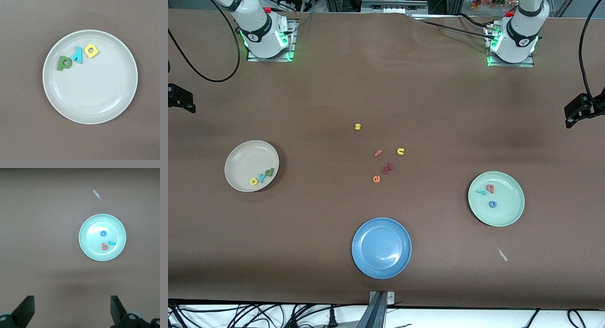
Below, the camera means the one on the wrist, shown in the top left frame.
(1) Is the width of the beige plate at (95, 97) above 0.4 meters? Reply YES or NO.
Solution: NO
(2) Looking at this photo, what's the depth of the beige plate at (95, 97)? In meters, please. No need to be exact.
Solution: around 0.54 meters
